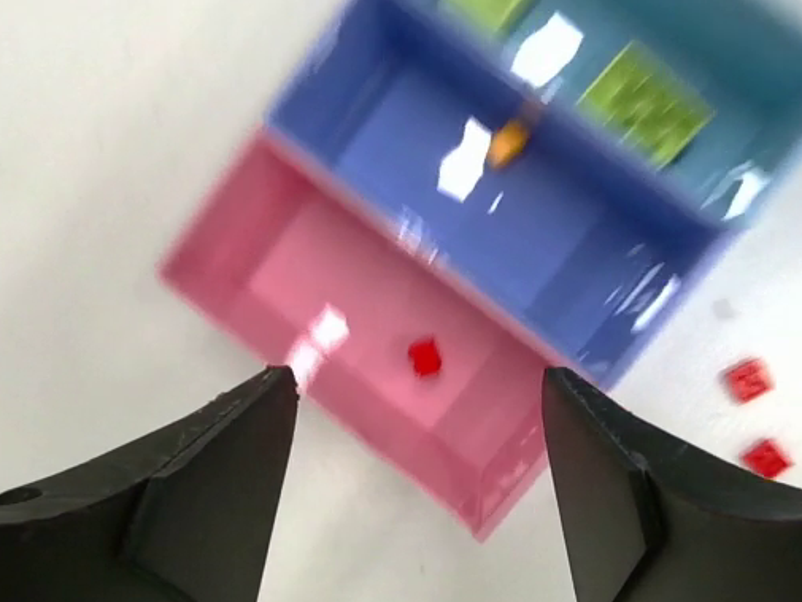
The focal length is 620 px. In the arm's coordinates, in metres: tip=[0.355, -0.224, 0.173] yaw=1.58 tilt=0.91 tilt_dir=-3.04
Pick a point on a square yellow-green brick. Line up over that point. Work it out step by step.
Square yellow-green brick: pixel (636, 97)
Going straight down, the gripper lands at: (466, 350)
Error right in the image ≈ 0.077 m
Error up in the image ≈ 0.110 m
Image right, in the arm's axes = (cos(yaw), sin(yaw)) = (cos(1.58), sin(1.58)) = (-0.009, 1.000)
Image up, in the arm's axes = (-sin(yaw), cos(yaw)) = (-1.000, -0.009)
Move = error right × image right + error up × image up = 0.077 × (-0.009, 1.000) + 0.110 × (-1.000, -0.009) = (-0.111, 0.076) m
Goal = tip + move = (0.355, -0.224) + (-0.111, 0.076) = (0.244, -0.148) m
Length of the move = √((-0.111)² + 0.076²) = 0.135 m
Lined up already (within 0.02 m)? 0.135 ≥ 0.02, so no
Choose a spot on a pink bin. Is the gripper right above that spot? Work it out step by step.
Pink bin: pixel (323, 296)
Going straight down, the gripper lands at: (466, 350)
Error right in the image ≈ -0.071 m
Error up in the image ≈ 0.028 m
Image right, in the arm's axes = (cos(yaw), sin(yaw)) = (cos(1.58), sin(1.58)) = (-0.009, 1.000)
Image up, in the arm's axes = (-sin(yaw), cos(yaw)) = (-1.000, -0.009)
Move = error right × image right + error up × image up = -0.071 × (-0.009, 1.000) + 0.028 × (-1.000, -0.009) = (-0.027, -0.071) m
Goal = tip + move = (0.355, -0.224) + (-0.027, -0.071) = (0.328, -0.295) m
Length of the move = √((-0.027)² + (-0.071)²) = 0.076 m
Lined up (within 0.02 m)? 0.076 ≥ 0.02, so no
